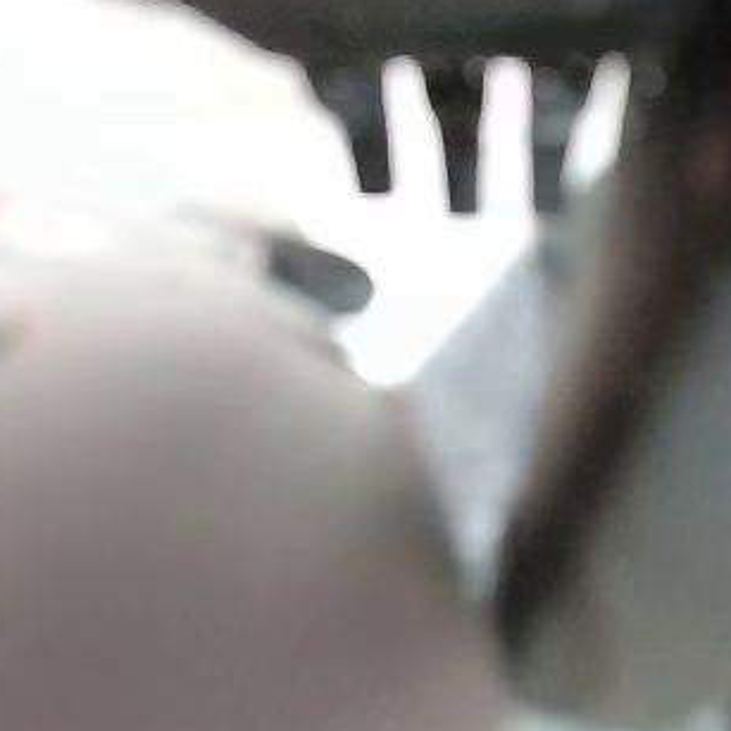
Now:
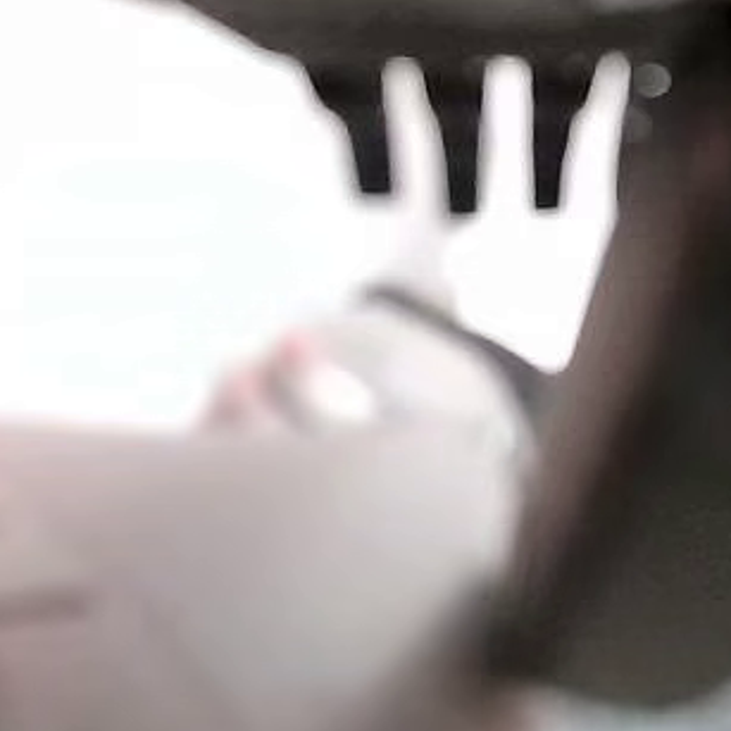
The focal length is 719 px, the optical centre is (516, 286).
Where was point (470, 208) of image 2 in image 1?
on the gripper
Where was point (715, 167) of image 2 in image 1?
on the gripper
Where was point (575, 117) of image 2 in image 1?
on the gripper
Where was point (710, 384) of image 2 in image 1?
on the gripper
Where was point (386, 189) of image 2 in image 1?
on the gripper
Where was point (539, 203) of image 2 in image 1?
on the gripper
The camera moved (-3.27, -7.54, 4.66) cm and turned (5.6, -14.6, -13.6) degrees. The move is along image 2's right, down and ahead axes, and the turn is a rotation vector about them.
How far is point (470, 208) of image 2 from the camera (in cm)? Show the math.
Match in image 1: it moves with the camera, so can't triangulate
Estimated depth ≈ 17.6 cm
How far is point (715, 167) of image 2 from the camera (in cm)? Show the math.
Match in image 1: it moves with the camera, so can't triangulate
Estimated depth ≈ 5.5 cm
